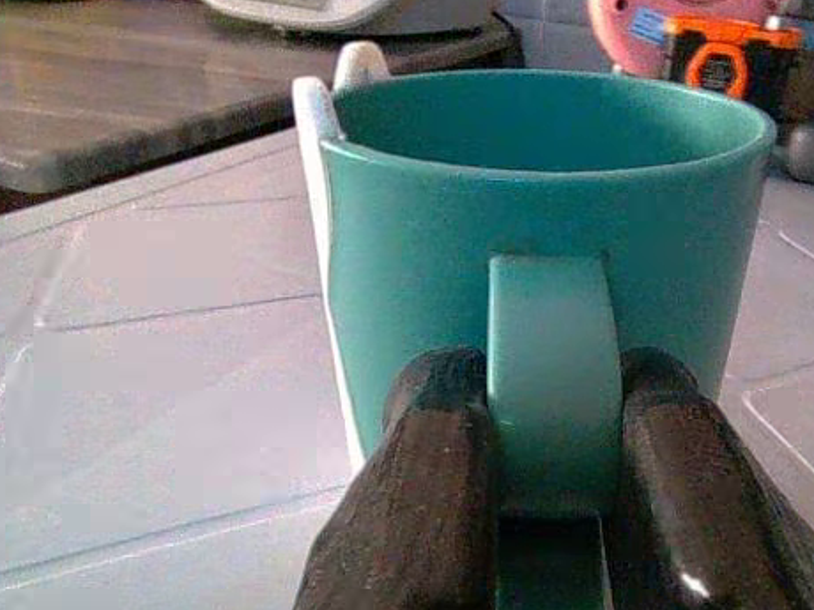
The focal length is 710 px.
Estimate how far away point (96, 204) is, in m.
0.302
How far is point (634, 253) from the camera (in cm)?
9.9
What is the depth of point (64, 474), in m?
0.159
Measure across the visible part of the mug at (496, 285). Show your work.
Physical size ≈ 7.4 cm
Opposite edges: (321, 263), (736, 316)
Size in the image = √((736 − 321)² + (316 − 263)²) = 418 px
